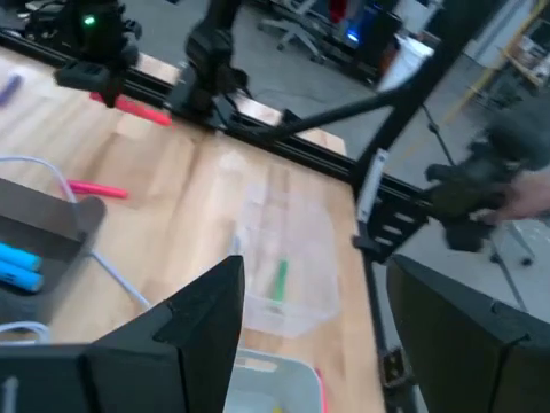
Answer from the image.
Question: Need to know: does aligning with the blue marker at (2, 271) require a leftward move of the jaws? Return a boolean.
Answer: True

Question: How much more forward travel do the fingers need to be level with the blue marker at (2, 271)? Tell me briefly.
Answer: Something like 23.3 centimeters.

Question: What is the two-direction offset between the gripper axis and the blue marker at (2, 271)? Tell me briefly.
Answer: Shift 29.9 centimeters left and 13.2 centimeters down.

